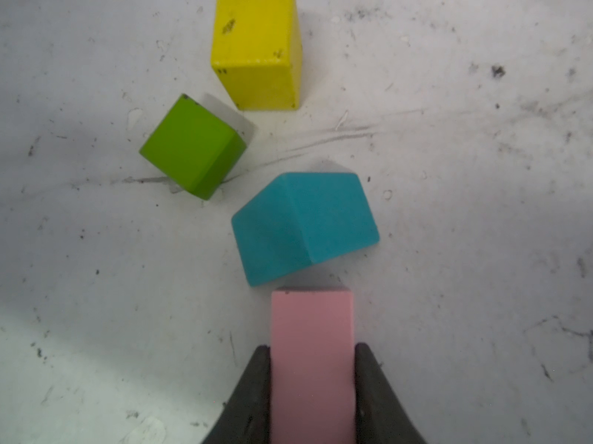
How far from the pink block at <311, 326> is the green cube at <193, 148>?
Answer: Going straight from the green cube at <193, 148> to the pink block at <311, 326> covers 3.1 inches.
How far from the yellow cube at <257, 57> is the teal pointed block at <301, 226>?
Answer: Going straight from the teal pointed block at <301, 226> to the yellow cube at <257, 57> covers 2.3 inches.
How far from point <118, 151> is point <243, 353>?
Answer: Going straight from point <243, 353> to point <118, 151> covers 4.1 inches.
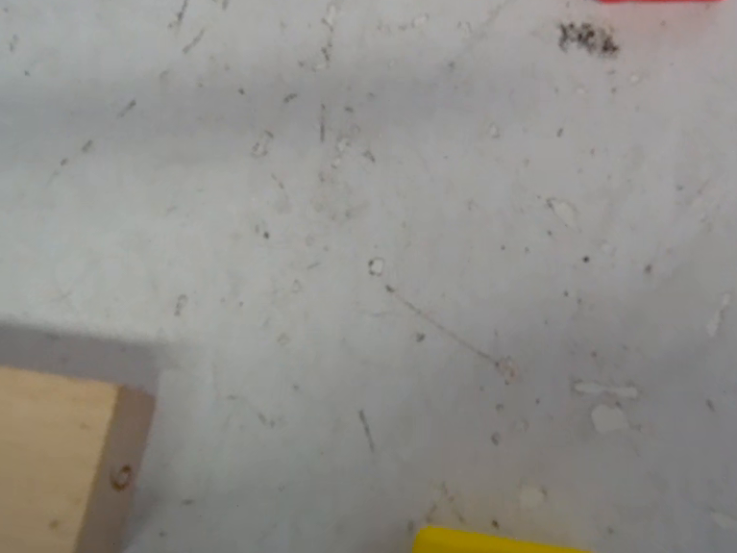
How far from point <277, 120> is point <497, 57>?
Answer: Going straight from point <497, 57> to point <277, 120> covers 1.8 inches.
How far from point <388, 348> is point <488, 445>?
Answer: Going straight from point <488, 445> to point <388, 348> covers 0.9 inches.
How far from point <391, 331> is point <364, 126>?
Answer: Going straight from point <364, 126> to point <391, 331> covers 1.5 inches.
